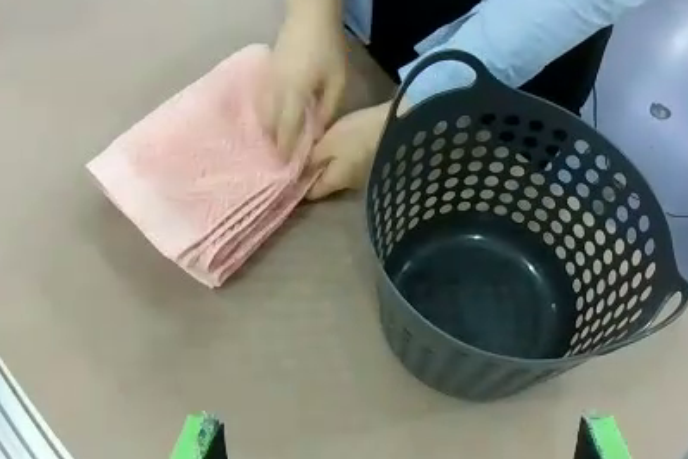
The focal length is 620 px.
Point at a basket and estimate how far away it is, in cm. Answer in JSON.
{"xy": [523, 249], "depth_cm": 65.3}
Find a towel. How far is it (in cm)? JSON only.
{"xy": [197, 175], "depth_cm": 62.4}
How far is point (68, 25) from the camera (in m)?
0.794
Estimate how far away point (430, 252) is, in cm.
66.2
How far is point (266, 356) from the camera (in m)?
0.601
